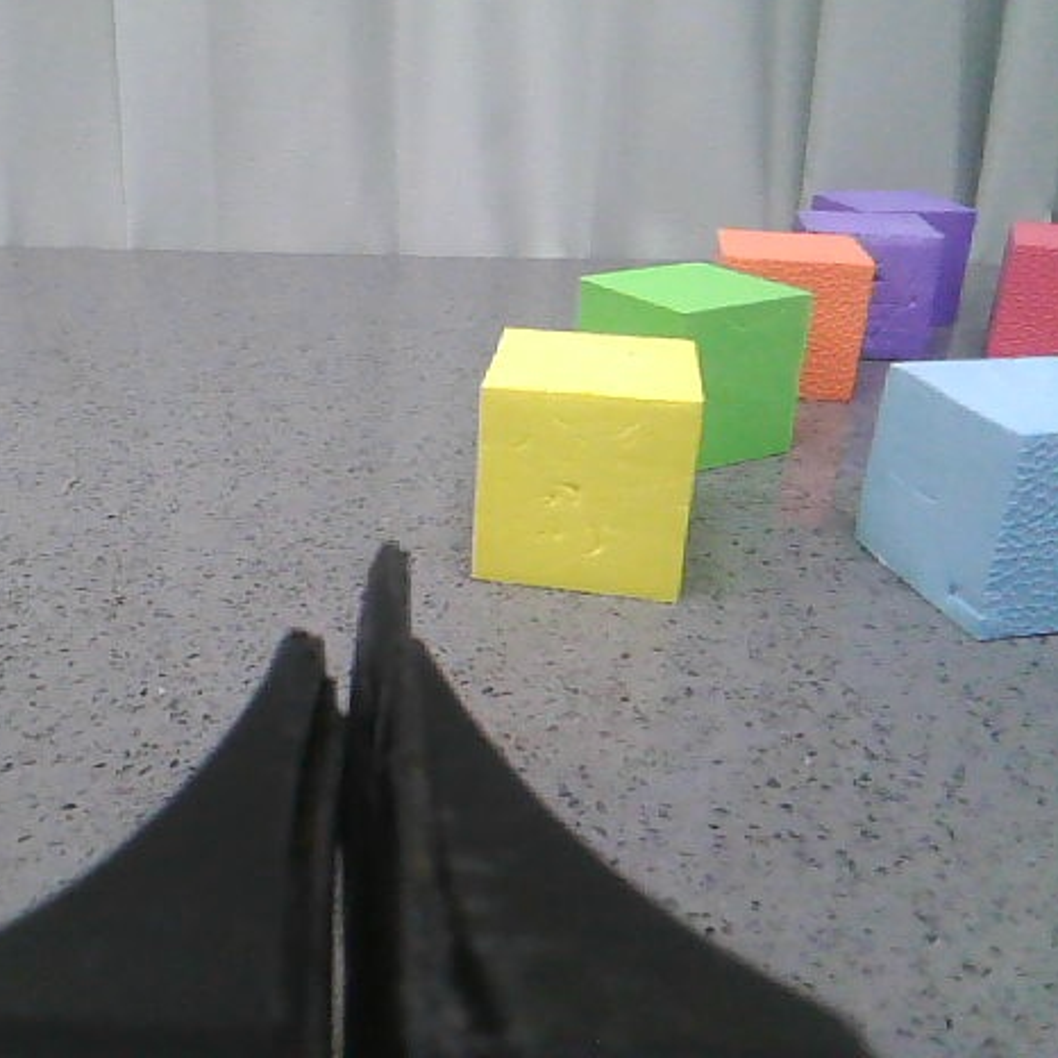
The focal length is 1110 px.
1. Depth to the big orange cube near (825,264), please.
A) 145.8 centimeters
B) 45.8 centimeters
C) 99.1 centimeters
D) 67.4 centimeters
B
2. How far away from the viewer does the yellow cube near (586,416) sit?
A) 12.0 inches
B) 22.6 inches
A
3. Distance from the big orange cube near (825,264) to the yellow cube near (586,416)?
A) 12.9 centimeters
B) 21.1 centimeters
B
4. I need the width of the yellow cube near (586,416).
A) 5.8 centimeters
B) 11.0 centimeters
A
